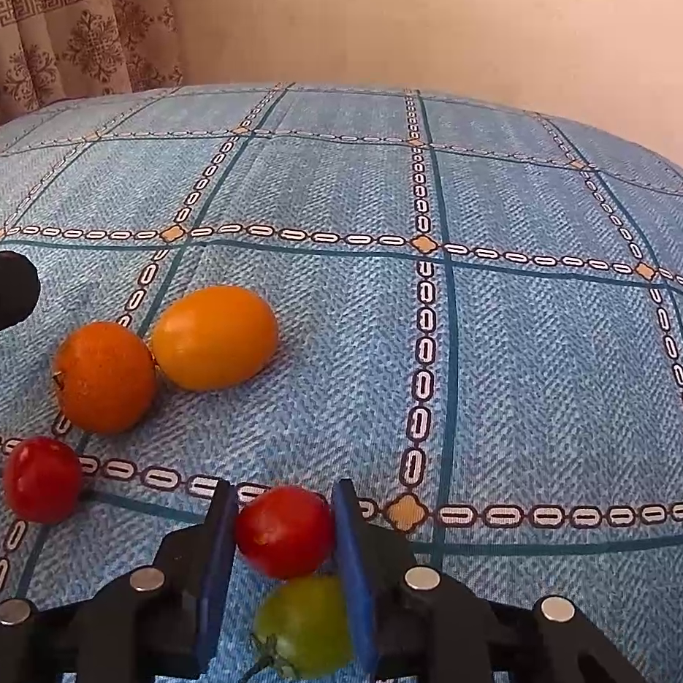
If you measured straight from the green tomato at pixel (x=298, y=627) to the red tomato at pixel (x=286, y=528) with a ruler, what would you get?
approx. 24 mm

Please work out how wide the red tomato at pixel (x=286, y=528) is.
approx. 23 mm

